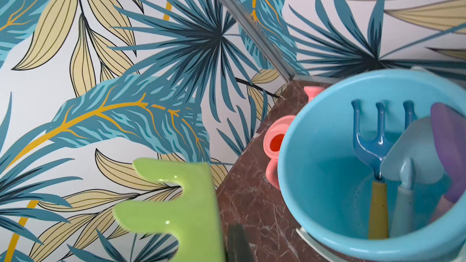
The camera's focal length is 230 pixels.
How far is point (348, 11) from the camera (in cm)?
43.9
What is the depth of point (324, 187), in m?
0.363
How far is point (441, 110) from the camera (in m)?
0.250
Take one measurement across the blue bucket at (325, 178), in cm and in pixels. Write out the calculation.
Actual span ≈ 20.5 cm
Edges: (384, 261), (396, 70)
Span in the image = √((396 - 384)² + (261 - 70)²) = 191 px
